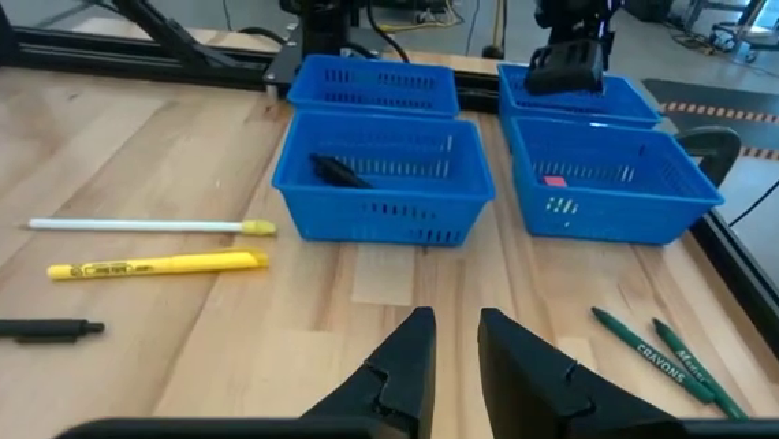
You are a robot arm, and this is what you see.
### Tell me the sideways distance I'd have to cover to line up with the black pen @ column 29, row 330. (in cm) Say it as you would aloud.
twenty-three centimetres to the left

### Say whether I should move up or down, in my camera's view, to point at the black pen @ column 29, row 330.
down

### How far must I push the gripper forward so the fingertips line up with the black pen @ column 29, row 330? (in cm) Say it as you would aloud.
twelve centimetres

